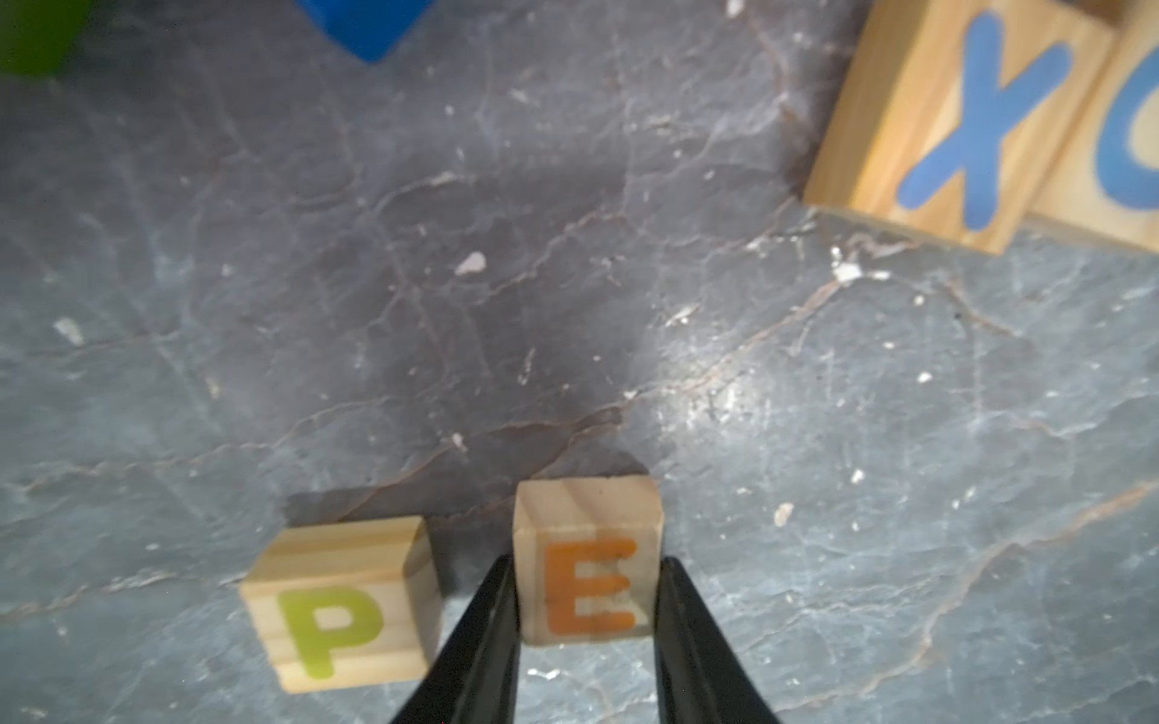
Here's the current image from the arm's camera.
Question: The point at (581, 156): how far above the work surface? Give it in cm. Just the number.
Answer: 0.0

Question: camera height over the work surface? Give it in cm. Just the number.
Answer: 7.5

